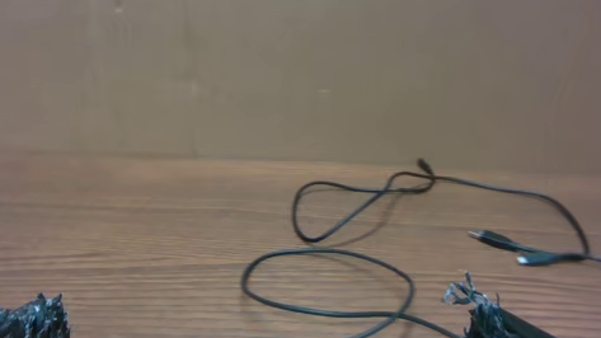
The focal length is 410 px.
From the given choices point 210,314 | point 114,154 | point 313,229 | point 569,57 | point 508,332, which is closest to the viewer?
point 508,332

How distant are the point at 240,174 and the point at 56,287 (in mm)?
287

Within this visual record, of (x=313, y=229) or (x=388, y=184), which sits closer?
(x=313, y=229)

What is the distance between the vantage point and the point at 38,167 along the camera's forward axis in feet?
1.959

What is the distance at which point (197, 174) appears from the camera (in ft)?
1.930

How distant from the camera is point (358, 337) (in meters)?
0.324

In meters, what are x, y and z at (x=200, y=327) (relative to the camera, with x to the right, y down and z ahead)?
(-0.082, 0.129, 0.329)

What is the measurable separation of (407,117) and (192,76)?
0.319 meters

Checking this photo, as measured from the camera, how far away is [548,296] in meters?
0.379

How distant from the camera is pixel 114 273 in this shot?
0.383 meters

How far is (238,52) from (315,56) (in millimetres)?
110

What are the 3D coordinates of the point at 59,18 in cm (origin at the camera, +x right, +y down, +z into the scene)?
(-34.7, -21.7, 56.6)

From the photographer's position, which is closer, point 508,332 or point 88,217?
point 508,332

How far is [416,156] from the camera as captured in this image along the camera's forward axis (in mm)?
635

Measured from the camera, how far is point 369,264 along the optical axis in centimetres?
41.3

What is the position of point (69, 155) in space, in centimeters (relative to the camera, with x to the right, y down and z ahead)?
(-37.6, -2.2, 64.1)

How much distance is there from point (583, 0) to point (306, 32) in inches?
13.76

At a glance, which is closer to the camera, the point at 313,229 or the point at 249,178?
the point at 313,229

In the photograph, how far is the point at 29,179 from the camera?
556mm

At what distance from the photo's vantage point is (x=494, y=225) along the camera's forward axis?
48.6 cm

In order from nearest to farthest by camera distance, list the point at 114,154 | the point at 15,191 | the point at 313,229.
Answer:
1. the point at 313,229
2. the point at 15,191
3. the point at 114,154

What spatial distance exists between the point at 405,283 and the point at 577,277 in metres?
0.164

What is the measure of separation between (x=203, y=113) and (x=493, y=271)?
43.2cm
